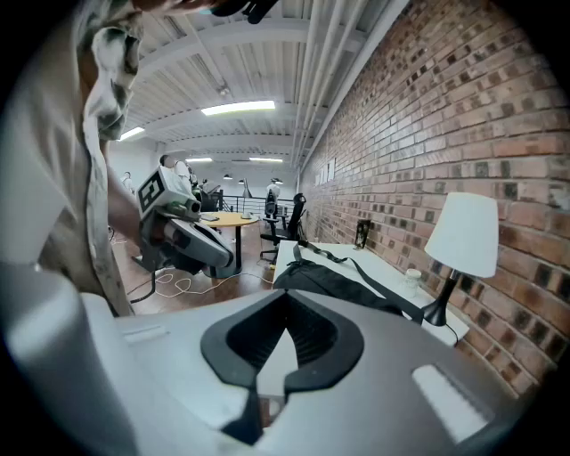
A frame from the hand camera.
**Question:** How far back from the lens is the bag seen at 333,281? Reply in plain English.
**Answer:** I'd estimate 0.37 meters.

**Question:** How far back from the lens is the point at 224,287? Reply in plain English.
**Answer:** I'd estimate 1.43 meters.

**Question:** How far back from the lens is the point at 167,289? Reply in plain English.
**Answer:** I'd estimate 1.14 meters.

